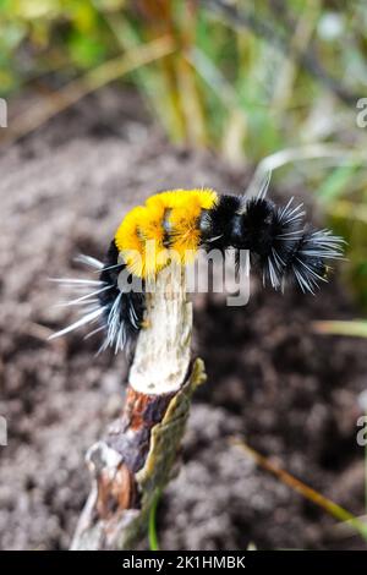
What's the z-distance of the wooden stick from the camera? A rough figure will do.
about 11cm
